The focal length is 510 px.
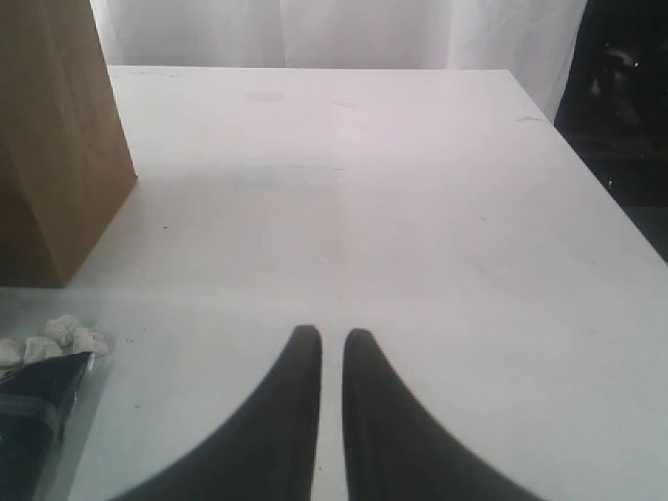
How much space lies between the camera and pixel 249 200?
1.477 ft

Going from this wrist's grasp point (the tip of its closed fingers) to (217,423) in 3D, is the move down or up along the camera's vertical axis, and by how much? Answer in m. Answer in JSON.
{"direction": "down", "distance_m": 0.073}

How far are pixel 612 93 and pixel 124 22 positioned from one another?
1.612m

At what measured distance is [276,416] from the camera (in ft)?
0.258

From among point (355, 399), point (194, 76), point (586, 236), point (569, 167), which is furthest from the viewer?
point (194, 76)

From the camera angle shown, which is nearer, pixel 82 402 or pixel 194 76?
pixel 82 402

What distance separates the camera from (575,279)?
1.215 ft

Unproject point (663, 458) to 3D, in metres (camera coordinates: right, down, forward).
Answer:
(0.167, 0.117, 0.261)

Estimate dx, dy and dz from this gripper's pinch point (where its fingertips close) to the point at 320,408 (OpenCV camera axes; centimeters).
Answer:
(-0.6, 6.8, 16.5)

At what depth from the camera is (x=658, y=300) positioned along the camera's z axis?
354 mm

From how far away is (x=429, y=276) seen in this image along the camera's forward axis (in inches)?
14.69

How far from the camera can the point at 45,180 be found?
329mm

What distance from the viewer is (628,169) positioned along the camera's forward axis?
1.779 metres

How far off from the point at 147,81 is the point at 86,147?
13.23 inches

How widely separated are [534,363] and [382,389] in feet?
0.833

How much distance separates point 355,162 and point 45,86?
0.273m

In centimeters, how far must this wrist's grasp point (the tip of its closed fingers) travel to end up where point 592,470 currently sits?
20.8

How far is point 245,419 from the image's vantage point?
0.078 metres

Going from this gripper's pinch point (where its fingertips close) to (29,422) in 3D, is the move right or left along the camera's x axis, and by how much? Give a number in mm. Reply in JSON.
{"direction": "left", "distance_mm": 143}

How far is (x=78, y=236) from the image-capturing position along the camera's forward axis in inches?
14.70

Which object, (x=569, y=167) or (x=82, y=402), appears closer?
(x=82, y=402)

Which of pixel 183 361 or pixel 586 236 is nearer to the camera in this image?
pixel 183 361

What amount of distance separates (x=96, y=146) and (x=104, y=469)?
0.790ft

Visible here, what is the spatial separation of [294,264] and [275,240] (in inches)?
1.34

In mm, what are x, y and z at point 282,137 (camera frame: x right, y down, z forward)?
(-54, -97, 551)

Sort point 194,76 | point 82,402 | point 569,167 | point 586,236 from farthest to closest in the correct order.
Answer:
point 194,76 → point 569,167 → point 586,236 → point 82,402

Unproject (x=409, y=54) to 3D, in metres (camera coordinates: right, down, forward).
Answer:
(0.114, -0.256, 0.764)
